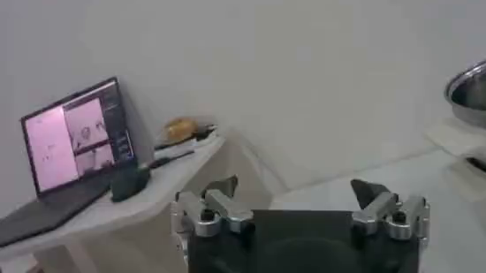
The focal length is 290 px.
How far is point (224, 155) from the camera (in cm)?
80.5
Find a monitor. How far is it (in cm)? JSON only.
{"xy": [75, 132], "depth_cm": 84.6}
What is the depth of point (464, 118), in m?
0.33
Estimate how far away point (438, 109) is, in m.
0.66
